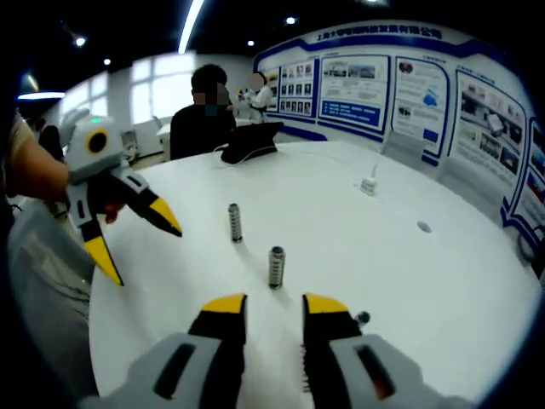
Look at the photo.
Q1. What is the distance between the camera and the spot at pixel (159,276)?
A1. approximately 0.18 m

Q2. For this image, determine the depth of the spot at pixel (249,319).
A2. approximately 0.15 m

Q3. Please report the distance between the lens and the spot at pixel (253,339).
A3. approximately 0.14 m

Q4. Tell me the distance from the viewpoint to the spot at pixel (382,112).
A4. approximately 1.61 m

